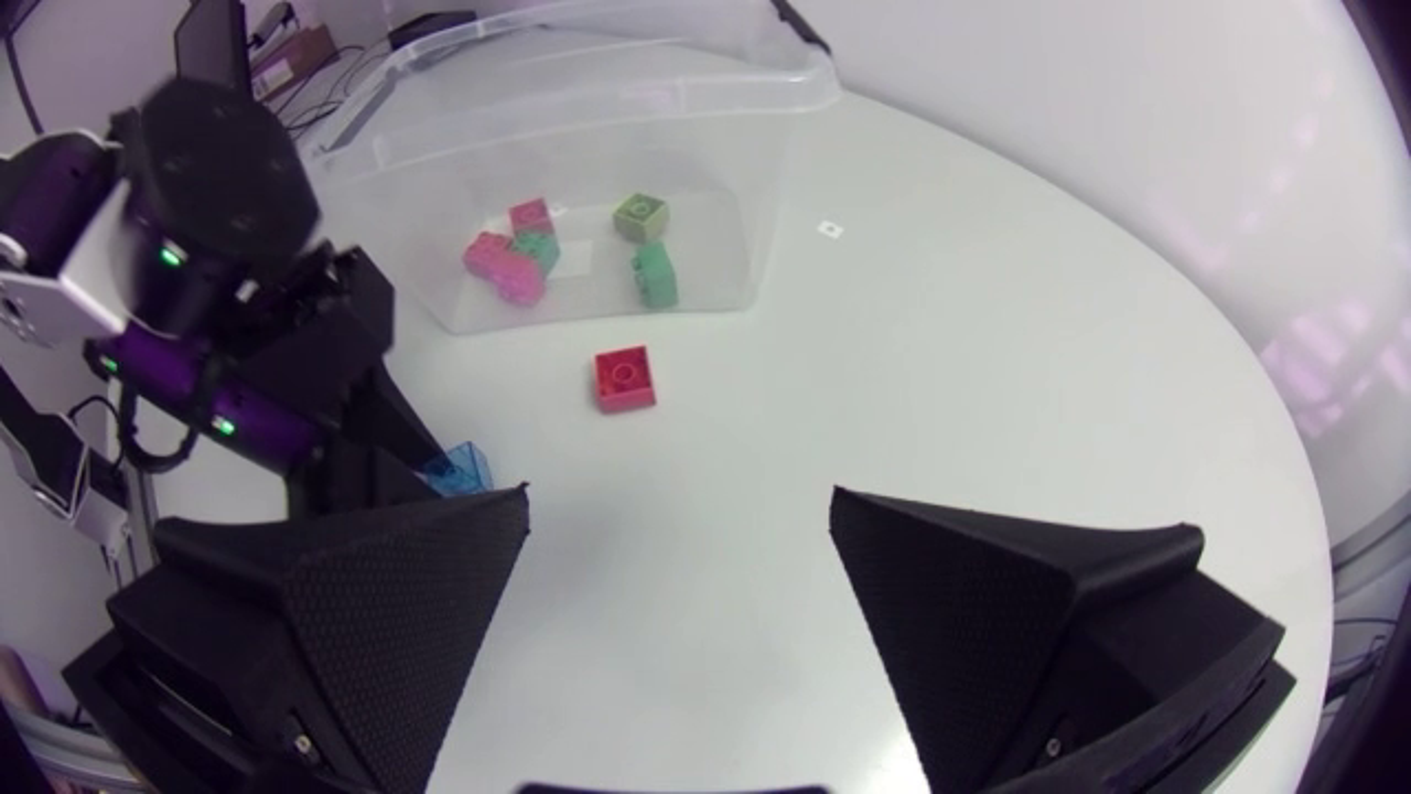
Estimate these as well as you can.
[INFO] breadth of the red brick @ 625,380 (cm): 3.4
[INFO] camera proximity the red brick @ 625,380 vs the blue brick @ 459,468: blue brick
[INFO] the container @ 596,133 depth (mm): 204
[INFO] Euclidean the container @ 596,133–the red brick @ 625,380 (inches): 5.6
